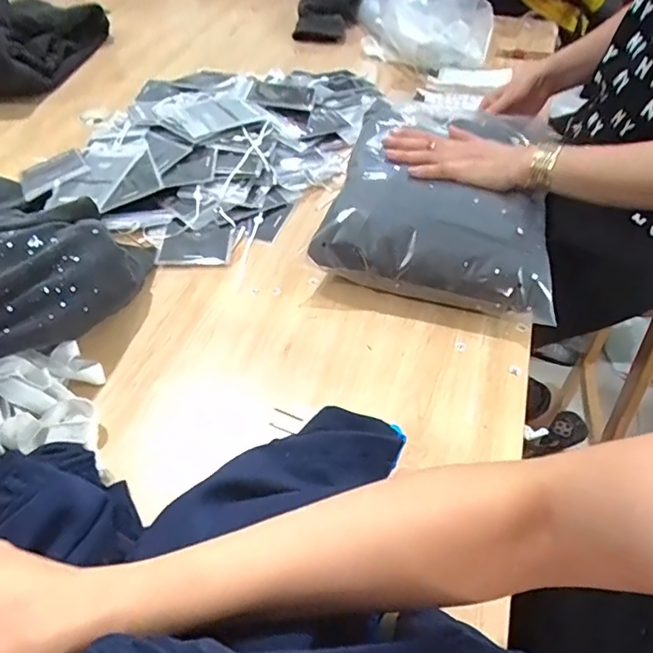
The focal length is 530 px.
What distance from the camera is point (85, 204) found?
1.996 ft

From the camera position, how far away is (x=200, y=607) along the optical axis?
0.235 metres

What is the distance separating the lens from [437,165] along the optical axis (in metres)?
0.571

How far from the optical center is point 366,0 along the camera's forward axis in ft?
3.325

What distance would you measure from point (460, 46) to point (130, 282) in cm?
72.0

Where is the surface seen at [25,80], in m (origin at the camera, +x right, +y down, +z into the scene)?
(-0.465, -0.381, 0.817)

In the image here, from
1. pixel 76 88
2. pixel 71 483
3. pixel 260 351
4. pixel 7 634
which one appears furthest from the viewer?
pixel 76 88

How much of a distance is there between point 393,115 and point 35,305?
0.516 meters

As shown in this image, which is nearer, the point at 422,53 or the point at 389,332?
the point at 389,332

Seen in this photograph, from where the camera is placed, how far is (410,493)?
0.284 m

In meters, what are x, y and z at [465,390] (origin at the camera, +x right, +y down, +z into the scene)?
(0.138, 0.064, 0.525)

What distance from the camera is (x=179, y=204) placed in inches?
26.18

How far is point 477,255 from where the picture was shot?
1.761 ft

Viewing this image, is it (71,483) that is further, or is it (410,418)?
(410,418)

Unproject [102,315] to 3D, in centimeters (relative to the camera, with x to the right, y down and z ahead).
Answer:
(-22.1, -1.1, 52.1)

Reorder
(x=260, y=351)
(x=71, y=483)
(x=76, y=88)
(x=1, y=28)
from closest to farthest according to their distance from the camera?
(x=71, y=483)
(x=260, y=351)
(x=1, y=28)
(x=76, y=88)

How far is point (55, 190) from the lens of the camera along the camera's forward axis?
0.672 meters

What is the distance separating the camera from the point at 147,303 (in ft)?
1.932

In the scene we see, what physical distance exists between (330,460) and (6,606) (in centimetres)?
20.9

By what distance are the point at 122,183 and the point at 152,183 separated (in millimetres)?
45

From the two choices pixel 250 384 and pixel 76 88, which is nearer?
pixel 250 384

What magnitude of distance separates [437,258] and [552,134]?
0.338 metres

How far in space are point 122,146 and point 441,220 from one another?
0.456 metres
